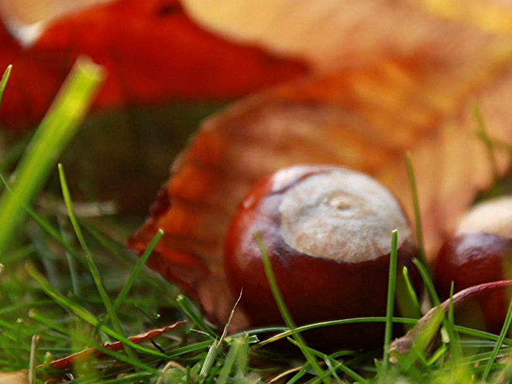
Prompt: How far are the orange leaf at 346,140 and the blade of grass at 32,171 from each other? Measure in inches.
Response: 3.3 in.

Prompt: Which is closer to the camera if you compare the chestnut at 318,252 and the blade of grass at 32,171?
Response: The blade of grass.

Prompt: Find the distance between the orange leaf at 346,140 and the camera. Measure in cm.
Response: 20.9 cm.

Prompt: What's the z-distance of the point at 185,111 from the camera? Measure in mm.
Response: 272 mm.

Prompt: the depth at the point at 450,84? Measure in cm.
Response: 22.2 cm.

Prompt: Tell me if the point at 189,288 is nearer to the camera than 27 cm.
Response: Yes.

